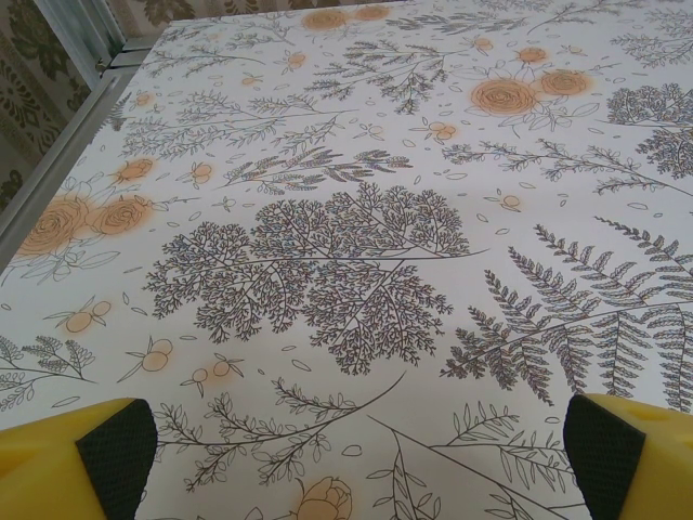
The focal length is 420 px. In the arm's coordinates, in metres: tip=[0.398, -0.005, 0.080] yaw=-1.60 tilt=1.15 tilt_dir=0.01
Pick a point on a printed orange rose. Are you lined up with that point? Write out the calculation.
Printed orange rose: pixel (63, 217)
Going straight down, the gripper lands at: (374, 482)
Offset right in the image ≈ -0.174 m
Offset up in the image ≈ 0.142 m
Image right, in the arm's axes = (cos(yaw), sin(yaw)) = (cos(-1.60), sin(-1.60)) = (-0.029, -1.000)
Image up, in the arm's axes = (-sin(yaw), cos(yaw)) = (1.000, -0.029)
Move = offset right × image right + offset up × image up = -0.174 × (-0.029, -1.000) + 0.142 × (1.000, -0.029) = (0.147, 0.170) m
Goal = tip + move = (0.398, -0.005) + (0.147, 0.170) = (0.545, 0.165) m
Length of the move = √(0.147² + 0.170²) = 0.225 m
Lined up (within 0.02 m)? 0.225 ≥ 0.02, so no
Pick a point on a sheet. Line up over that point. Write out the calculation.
Sheet: pixel (354, 235)
Going straight down, the gripper lands at: (374, 482)
Offset right in the image ≈ -0.005 m
Offset up in the image ≈ 0.111 m
Image right, in the arm's axes = (cos(yaw), sin(yaw)) = (cos(-1.60), sin(-1.60)) = (-0.029, -1.000)
Image up, in the arm's axes = (-sin(yaw), cos(yaw)) = (1.000, -0.029)
Move = offset right × image right + offset up × image up = -0.005 × (-0.029, -1.000) + 0.111 × (1.000, -0.029) = (0.111, 0.002) m
Goal = tip + move = (0.398, -0.005) + (0.111, 0.002) = (0.509, -0.003) m
Length of the move = √(0.111² + 0.002²) = 0.111 m
Lined up already (within 0.02 m)? 0.111 ≥ 0.02, so no
